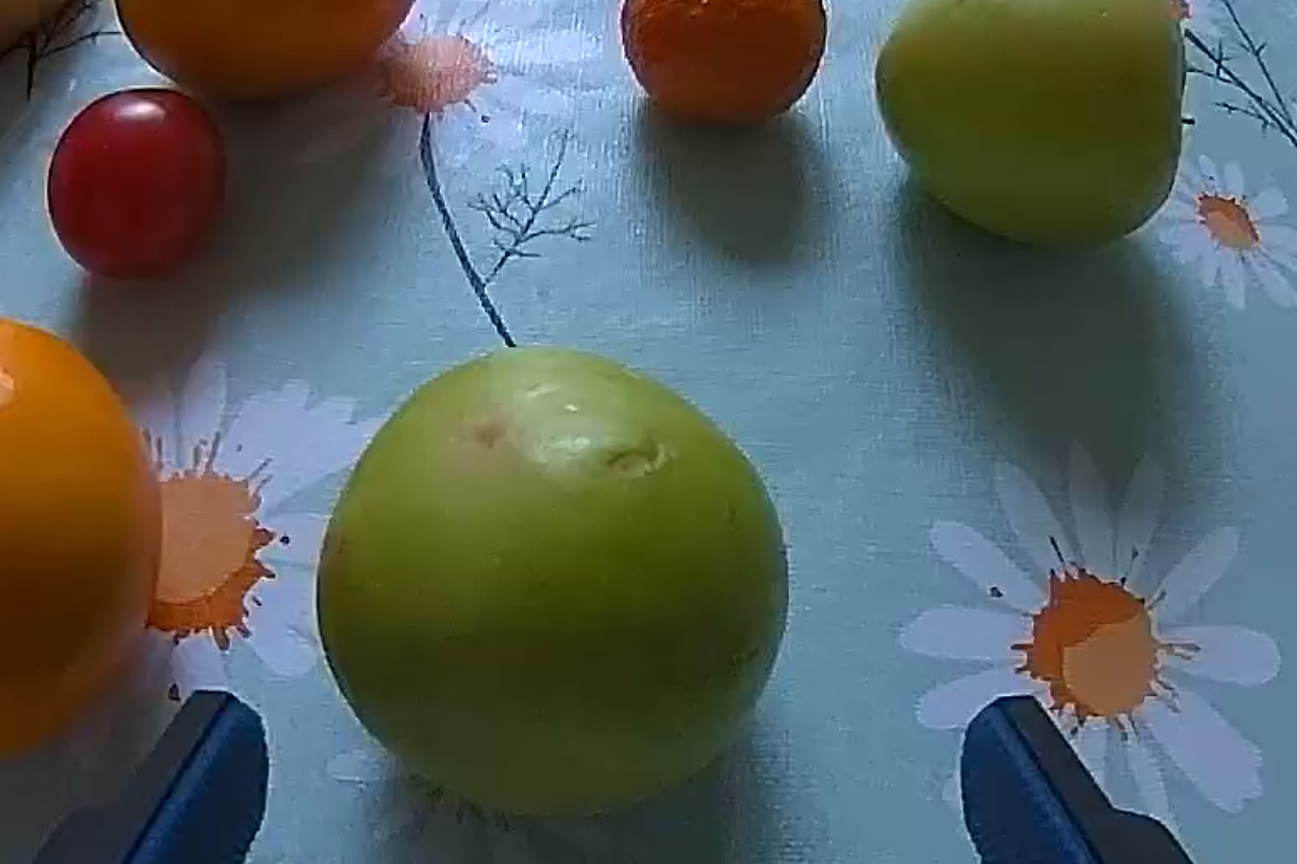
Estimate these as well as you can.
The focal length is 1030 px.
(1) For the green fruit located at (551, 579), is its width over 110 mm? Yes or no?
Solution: No.
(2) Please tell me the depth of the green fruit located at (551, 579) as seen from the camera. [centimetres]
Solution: ~9.3 cm.
